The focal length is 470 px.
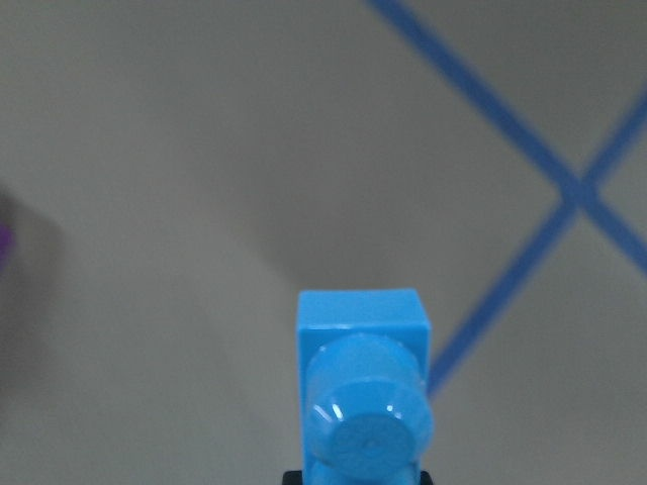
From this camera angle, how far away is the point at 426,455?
0.693 ft

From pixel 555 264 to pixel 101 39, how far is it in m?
0.218

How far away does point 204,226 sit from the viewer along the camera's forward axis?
0.653 ft

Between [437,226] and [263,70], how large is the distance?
10.0cm

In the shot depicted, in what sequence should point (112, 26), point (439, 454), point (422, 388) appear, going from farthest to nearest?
1. point (439, 454)
2. point (112, 26)
3. point (422, 388)

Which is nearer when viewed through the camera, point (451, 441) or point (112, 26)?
point (112, 26)

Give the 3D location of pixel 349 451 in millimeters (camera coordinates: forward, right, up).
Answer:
(100, 5, -44)

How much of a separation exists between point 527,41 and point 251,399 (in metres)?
0.198

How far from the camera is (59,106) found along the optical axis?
19.3 centimetres

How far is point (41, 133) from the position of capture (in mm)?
193

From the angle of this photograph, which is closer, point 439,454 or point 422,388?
point 422,388

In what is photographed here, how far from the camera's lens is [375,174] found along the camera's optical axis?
204mm

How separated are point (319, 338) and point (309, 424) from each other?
2.1 cm

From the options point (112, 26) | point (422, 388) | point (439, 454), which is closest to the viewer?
point (422, 388)

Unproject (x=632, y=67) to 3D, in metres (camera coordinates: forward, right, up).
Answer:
(0.211, 0.139, 0.081)

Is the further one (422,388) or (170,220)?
(170,220)

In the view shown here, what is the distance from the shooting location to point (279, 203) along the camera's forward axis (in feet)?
0.657

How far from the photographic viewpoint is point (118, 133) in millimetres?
195

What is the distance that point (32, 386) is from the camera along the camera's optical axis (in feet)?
0.651

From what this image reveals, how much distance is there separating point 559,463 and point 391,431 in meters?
0.165

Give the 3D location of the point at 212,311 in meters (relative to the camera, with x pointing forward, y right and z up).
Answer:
(0.201, -0.047, -0.028)

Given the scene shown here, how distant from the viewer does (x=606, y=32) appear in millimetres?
210
